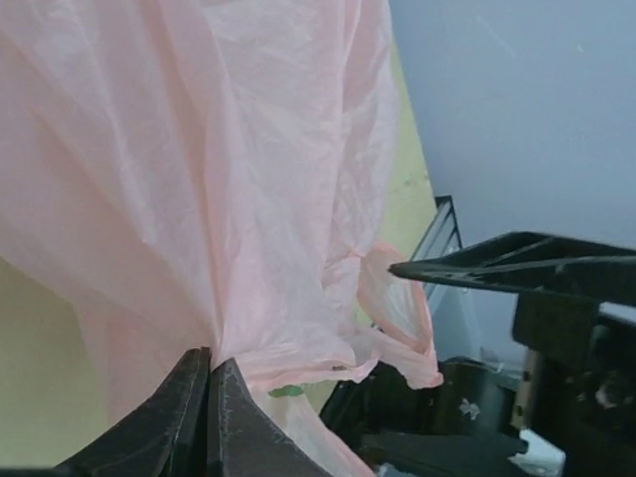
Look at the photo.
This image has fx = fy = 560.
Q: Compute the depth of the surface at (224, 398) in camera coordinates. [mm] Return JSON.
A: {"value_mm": 101}
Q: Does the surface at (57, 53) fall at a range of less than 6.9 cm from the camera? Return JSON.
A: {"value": false}
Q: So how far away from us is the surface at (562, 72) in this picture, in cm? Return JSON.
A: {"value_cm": 62.3}
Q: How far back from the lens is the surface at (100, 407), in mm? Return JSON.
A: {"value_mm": 323}
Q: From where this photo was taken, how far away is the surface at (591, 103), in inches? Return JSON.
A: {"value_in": 24.8}
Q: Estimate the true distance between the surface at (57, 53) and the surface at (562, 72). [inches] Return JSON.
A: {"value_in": 22.5}
